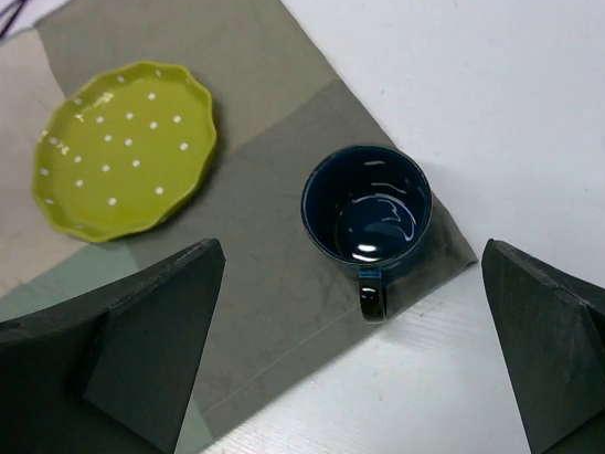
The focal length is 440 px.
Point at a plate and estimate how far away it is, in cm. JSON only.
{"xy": [124, 152], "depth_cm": 43.6}
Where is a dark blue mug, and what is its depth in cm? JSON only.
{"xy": [367, 197], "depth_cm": 37.4}
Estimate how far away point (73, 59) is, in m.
0.505
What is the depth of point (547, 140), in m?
0.380
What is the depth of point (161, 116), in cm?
44.7
